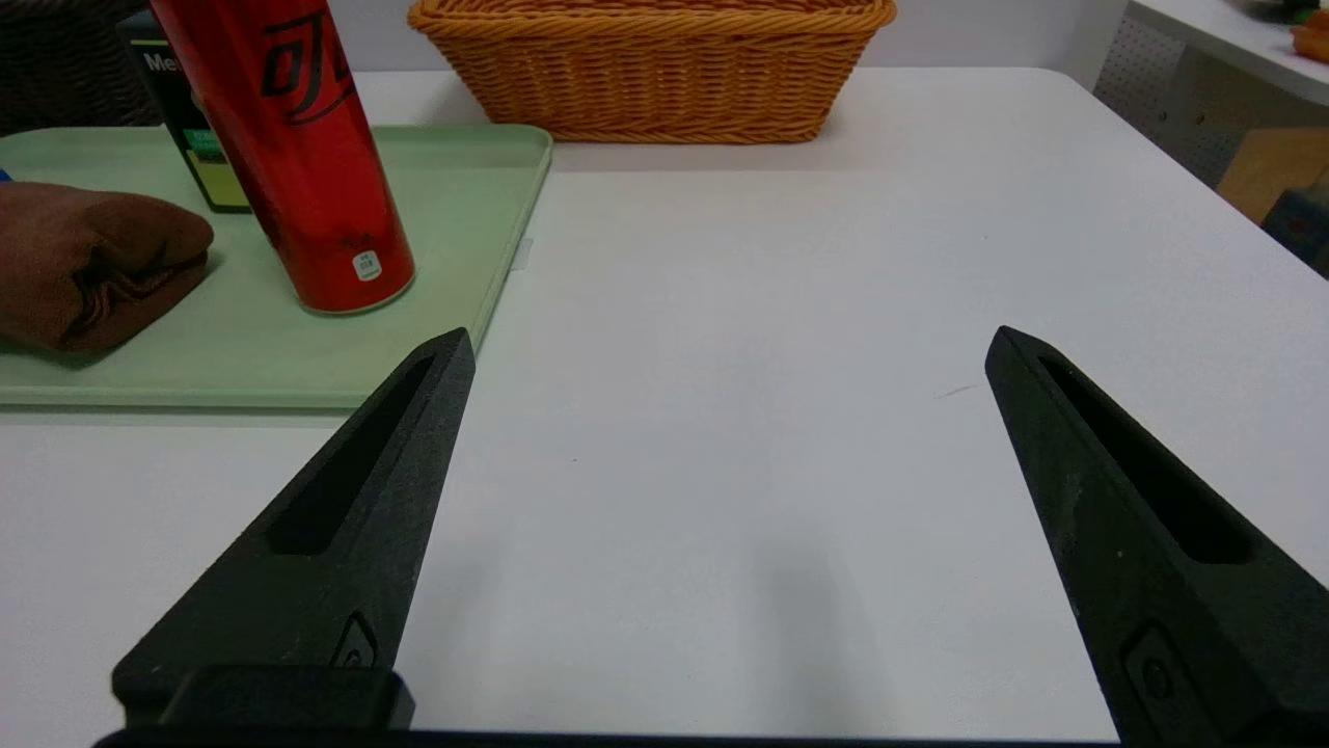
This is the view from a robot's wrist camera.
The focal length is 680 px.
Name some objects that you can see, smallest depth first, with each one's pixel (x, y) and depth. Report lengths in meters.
1. red can: [274, 83], 0.243 m
2. brown cloth: [81, 270], 0.279 m
3. black green box: [147, 45], 0.324 m
4. green tray: [465, 197], 0.396 m
5. brown wicker basket: [625, 71], 0.412 m

